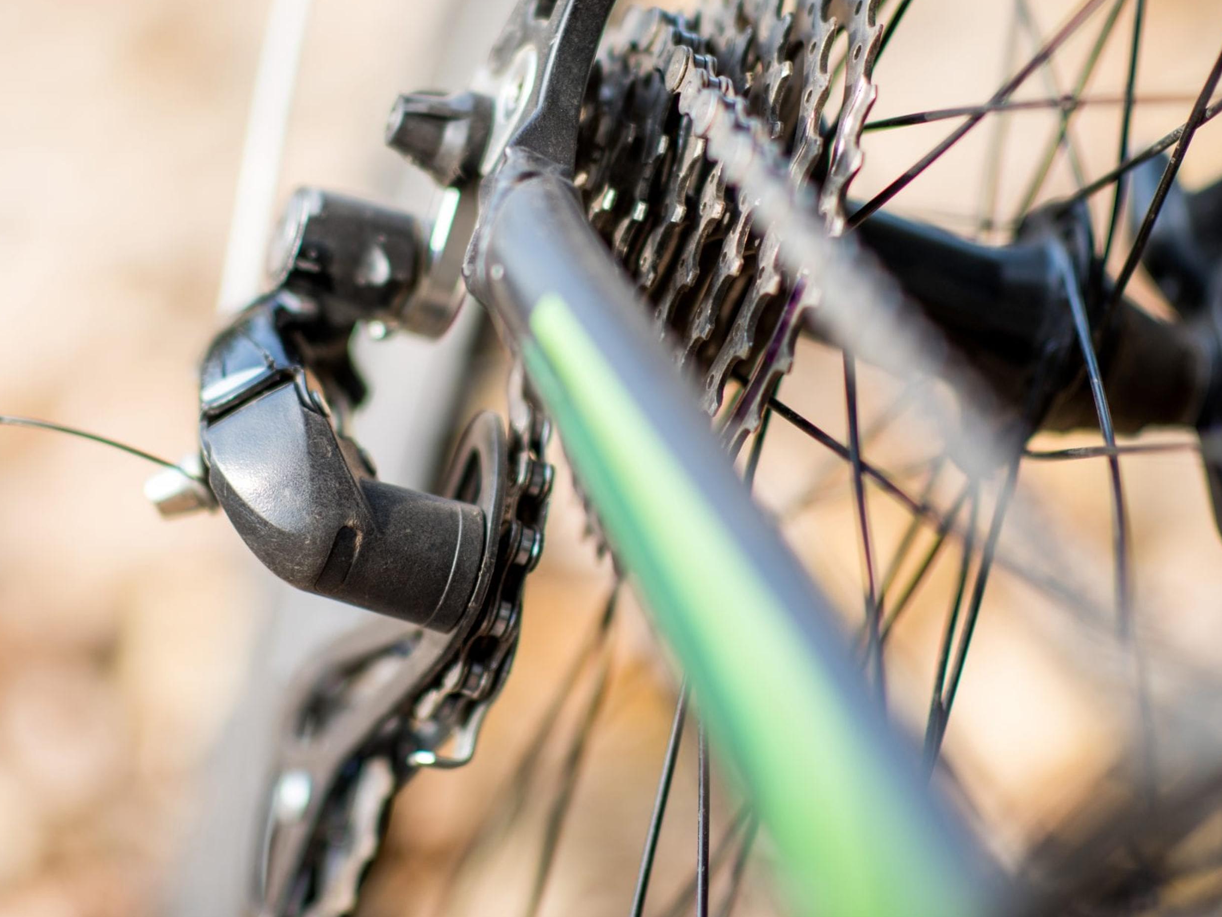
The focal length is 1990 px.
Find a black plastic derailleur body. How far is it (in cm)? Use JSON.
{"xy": [304, 434], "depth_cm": 30.6}
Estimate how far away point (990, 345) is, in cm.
34.2
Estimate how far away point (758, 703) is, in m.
0.213
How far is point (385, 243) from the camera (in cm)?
35.4
